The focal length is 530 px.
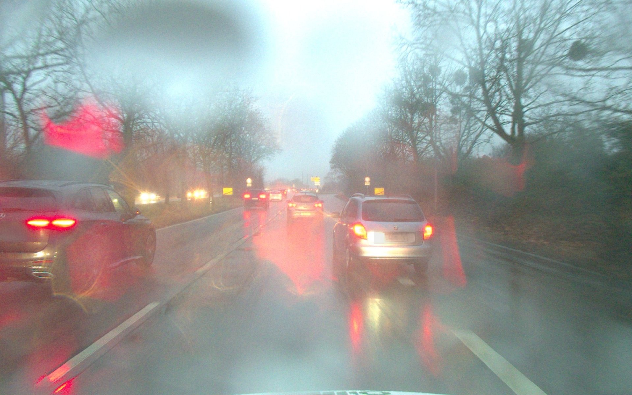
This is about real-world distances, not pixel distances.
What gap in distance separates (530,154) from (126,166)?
67.8 feet

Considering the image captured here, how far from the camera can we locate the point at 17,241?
5.98 m

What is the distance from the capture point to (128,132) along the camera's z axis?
29.1 m

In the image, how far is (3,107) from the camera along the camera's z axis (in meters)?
17.2

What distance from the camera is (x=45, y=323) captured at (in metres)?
6.17

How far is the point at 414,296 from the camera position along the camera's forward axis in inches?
365

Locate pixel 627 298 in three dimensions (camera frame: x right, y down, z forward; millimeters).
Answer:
(5434, 1762, 9440)

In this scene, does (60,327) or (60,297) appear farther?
(60,297)

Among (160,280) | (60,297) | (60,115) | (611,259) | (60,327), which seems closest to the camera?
(60,327)

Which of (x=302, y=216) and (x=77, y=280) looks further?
(x=302, y=216)

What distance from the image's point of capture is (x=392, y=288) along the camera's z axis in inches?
366

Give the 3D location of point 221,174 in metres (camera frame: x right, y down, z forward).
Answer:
(-9.46, -1.73, 50.19)

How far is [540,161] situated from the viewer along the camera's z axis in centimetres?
2142

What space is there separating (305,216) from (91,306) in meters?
18.1

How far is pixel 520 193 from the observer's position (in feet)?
80.3

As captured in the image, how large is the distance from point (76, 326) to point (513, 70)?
793 inches

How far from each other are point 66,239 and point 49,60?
11.7m

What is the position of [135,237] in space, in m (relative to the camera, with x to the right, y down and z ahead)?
(-3.36, 0.74, 9.59)

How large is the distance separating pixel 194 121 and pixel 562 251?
25.5 metres

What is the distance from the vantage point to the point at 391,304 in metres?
9.21

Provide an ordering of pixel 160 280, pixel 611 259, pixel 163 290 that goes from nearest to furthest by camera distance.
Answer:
1. pixel 163 290
2. pixel 160 280
3. pixel 611 259

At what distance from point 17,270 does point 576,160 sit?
60.3 ft
